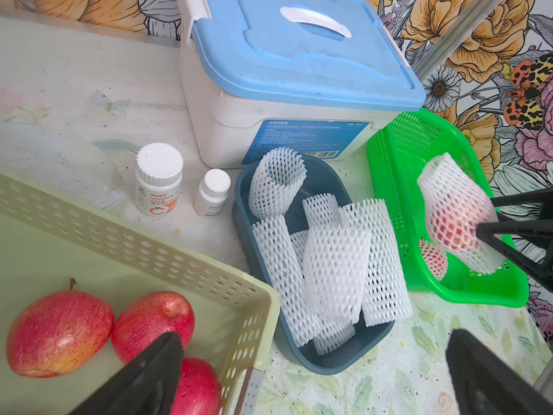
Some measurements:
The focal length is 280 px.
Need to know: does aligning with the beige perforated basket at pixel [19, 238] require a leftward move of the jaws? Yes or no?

yes

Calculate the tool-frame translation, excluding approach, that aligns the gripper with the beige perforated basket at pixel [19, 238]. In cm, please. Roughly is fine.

Move 28 centimetres to the left and 6 centimetres down.

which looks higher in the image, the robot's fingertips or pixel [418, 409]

The robot's fingertips are higher in the image.

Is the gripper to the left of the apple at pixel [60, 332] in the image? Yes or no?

no

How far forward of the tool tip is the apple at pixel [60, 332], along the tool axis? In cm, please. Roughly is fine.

About 8 centimetres.

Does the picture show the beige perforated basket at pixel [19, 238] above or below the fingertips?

In the picture, the beige perforated basket at pixel [19, 238] is above the fingertips.

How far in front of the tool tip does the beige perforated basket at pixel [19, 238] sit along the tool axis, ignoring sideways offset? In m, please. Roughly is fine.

Estimated 0.15 metres.

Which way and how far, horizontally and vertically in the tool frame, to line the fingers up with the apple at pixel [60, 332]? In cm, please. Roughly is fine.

The sideways and vertical offset from the gripper's axis to the apple at pixel [60, 332] is 19 centimetres to the left and 9 centimetres down.

